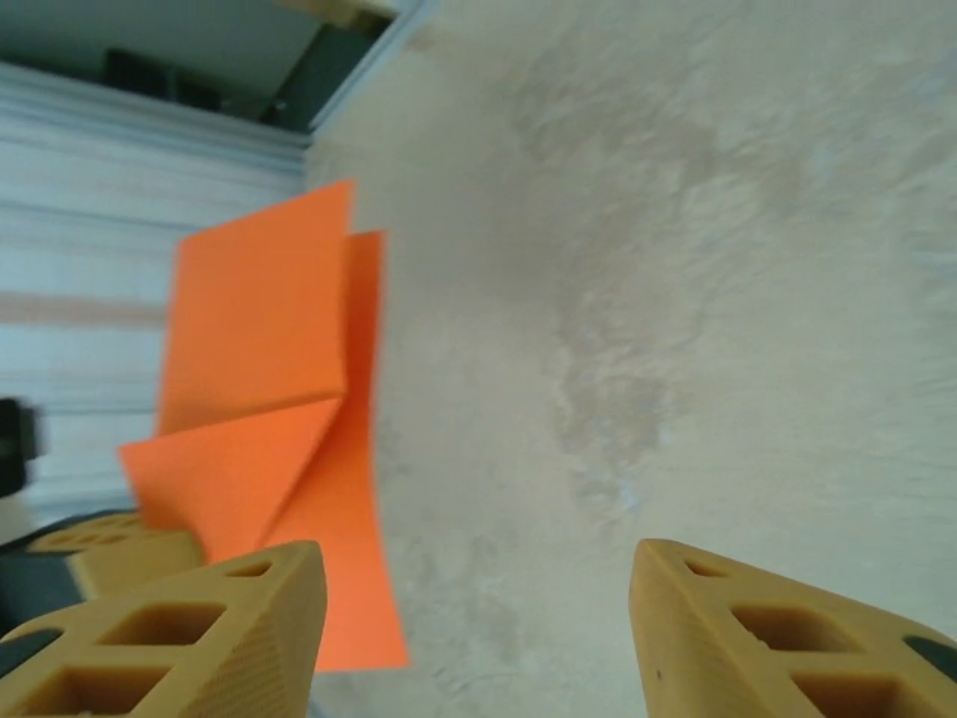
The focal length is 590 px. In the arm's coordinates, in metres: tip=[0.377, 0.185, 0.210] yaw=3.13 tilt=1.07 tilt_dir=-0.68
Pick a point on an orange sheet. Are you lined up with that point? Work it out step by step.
Orange sheet: pixel (257, 459)
Going straight down, the gripper lands at: (947, 486)
Error right in the picture ≈ -0.143 m
Error up in the picture ≈ 0.009 m
Picture right, in the arm's axes = (cos(yaw), sin(yaw)) = (cos(3.13), sin(3.13)) = (-1.000, 0.012)
Picture up, in the arm's axes = (-sin(yaw), cos(yaw)) = (-0.012, -1.000)
Move = error right × picture right + error up × picture up = -0.143 × (-1.000, 0.012) + 0.009 × (-0.012, -1.000) = (0.143, -0.011) m
Target = tip + move = (0.377, 0.185) + (0.143, -0.011) = (0.520, 0.174) m
Distance to move = √(0.143² + (-0.011)²) = 0.143 m
Lined up (within 0.02 m)? 0.143 ≥ 0.02, so no
